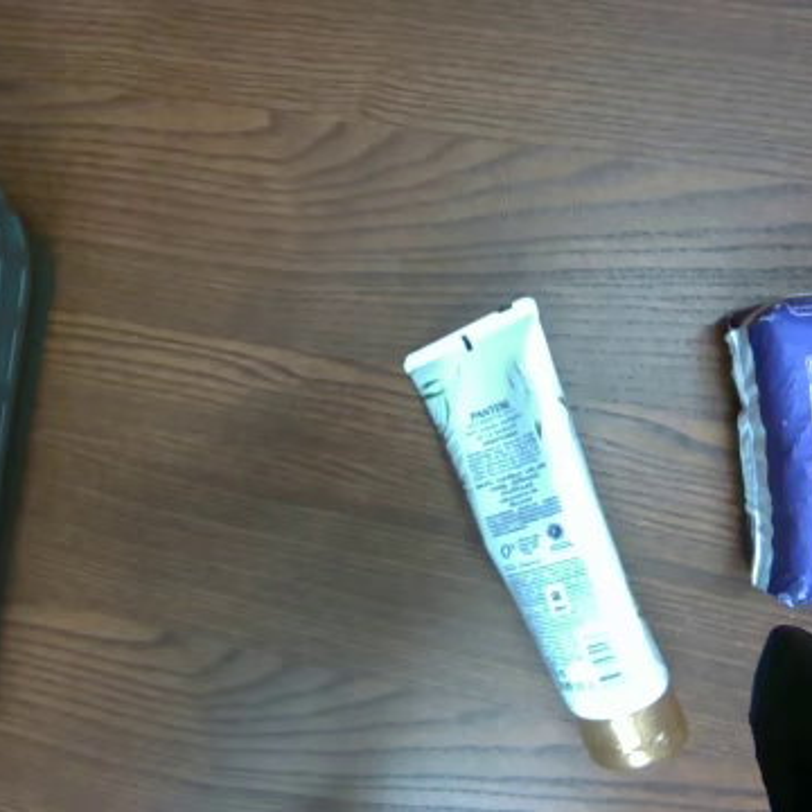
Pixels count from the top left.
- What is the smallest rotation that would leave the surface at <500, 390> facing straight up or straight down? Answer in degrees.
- About 28 degrees.
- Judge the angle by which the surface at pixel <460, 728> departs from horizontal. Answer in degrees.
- About 0 degrees.
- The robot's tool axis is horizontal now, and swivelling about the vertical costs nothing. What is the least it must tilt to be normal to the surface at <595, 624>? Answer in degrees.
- About 85 degrees.
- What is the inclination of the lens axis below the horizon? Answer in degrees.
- About 85 degrees.
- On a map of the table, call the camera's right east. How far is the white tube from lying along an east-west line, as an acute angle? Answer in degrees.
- About 66 degrees.
